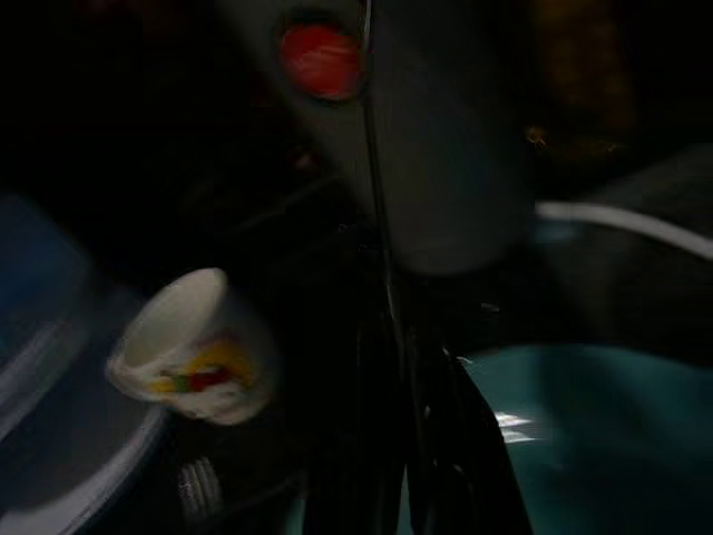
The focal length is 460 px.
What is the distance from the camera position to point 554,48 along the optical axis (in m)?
0.274

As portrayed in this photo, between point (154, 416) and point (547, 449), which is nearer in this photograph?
point (547, 449)

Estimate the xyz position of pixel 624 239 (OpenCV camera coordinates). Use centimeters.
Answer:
(17.0, -1.6, 28.4)

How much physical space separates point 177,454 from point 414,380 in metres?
0.302

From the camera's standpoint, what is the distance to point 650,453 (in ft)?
0.517

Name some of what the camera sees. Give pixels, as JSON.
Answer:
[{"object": "thin dark utensil", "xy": [373, 167]}]

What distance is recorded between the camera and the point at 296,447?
0.898 feet

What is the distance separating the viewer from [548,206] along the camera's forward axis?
0.301 metres

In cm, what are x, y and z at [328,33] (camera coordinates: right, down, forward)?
(-1.2, -9.9, 19.4)

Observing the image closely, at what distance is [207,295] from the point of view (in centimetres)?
29.8

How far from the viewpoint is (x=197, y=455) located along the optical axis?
311 millimetres

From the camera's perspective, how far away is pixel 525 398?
195 mm

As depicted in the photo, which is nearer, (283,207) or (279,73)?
(279,73)

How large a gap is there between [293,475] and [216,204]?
267 millimetres

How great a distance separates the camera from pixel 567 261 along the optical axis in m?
0.289

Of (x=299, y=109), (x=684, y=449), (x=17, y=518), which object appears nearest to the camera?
(x=684, y=449)

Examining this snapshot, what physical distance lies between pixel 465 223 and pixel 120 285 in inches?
11.29

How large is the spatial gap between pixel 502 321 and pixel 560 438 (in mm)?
89
